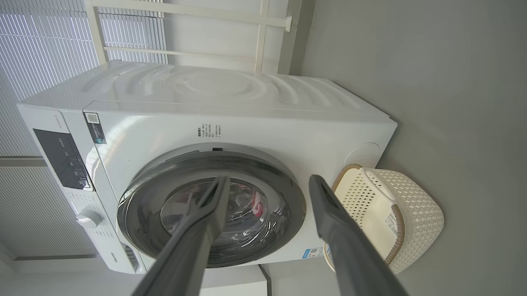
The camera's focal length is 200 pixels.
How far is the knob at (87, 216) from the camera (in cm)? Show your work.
Actual size ≈ 5.7 cm
Edges: (81, 210), (97, 226)
Size in pixels = √((97 - 81)² + (226 - 210)²) = 23 px
Distance from the camera = focal length · actual size / size in pixels = 200 · 5.7 / 23 = 49.6 cm
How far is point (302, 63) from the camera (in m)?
1.195
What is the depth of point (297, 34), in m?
1.097
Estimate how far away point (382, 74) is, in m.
0.602
